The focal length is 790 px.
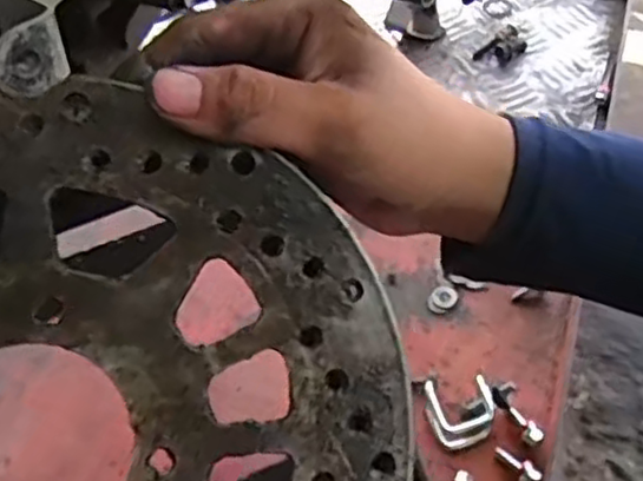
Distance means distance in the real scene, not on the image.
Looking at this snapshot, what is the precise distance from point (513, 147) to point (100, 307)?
0.150 metres

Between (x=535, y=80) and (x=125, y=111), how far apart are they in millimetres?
392

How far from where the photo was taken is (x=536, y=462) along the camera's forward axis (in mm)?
407

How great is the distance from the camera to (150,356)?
24.2 centimetres

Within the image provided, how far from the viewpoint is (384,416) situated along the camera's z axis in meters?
0.243

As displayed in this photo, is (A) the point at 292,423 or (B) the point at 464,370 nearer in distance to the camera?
(A) the point at 292,423

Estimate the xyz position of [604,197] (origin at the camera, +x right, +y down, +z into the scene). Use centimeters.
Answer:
(11.1, -1.7, 29.7)

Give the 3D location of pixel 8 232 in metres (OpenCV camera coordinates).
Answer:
(-0.089, -0.003, 0.248)

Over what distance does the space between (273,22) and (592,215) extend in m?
0.142

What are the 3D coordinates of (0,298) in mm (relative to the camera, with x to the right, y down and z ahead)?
(-89, 15, 244)

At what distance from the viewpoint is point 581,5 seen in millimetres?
608

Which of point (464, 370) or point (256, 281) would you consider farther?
point (464, 370)

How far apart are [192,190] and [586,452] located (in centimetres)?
70.8

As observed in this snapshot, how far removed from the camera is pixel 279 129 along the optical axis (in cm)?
24.6

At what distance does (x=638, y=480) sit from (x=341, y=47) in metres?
0.711

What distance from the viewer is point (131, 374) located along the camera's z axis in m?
0.242

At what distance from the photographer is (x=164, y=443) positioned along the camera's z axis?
0.783 feet

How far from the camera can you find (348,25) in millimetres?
270

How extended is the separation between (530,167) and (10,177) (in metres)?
0.174

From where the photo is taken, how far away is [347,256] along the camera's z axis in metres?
0.249
